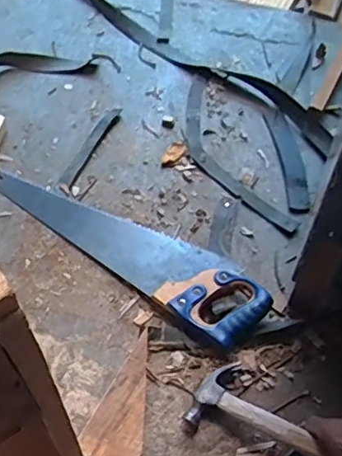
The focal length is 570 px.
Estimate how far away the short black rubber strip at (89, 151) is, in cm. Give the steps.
Opposite edges: (117, 108), (61, 190)
True size ≈ 16.3 cm
Size in the image = √((117 − 61)² + (190 − 108)²) = 99 px
Depth = focal length × true size ÷ size in the image = 570 × 16.3 ÷ 99 = 93.8 cm
